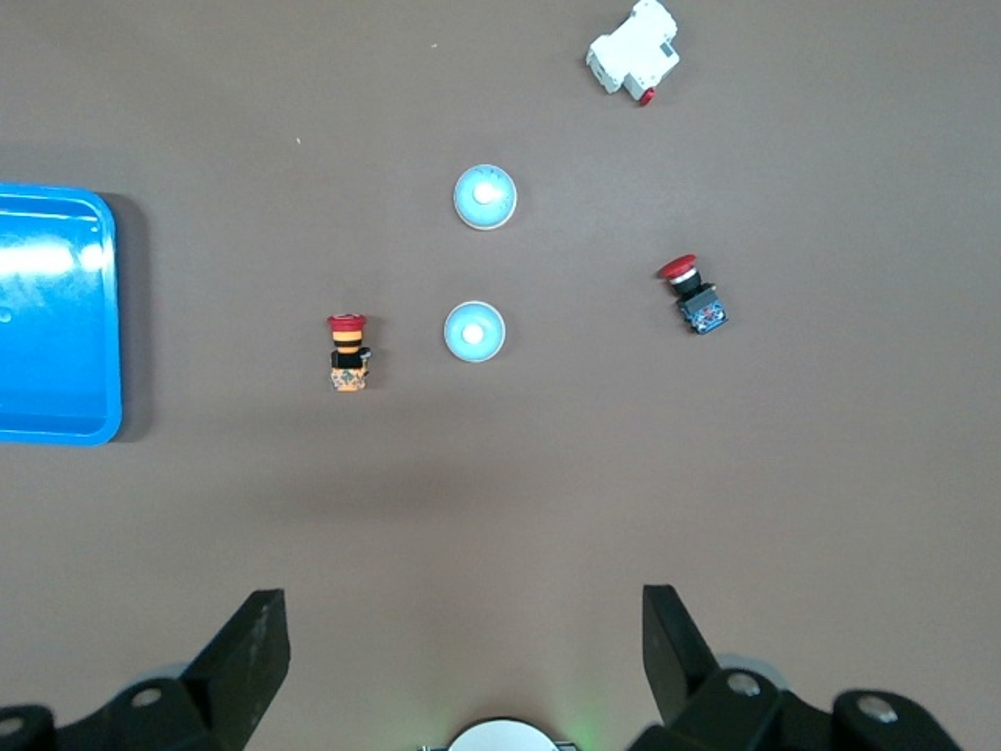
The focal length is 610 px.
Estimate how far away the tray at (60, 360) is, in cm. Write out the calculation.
Actual size ≈ 26.1 cm
Edges: (60, 188), (60, 443)
Apparent size = 443 - 188 = 255 px
Distance = focal length * actual size / apparent size = 610 * 26.1 / 255 = 62.4 cm
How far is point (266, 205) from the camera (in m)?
0.627
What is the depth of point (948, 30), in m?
0.599
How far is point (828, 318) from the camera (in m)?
0.643
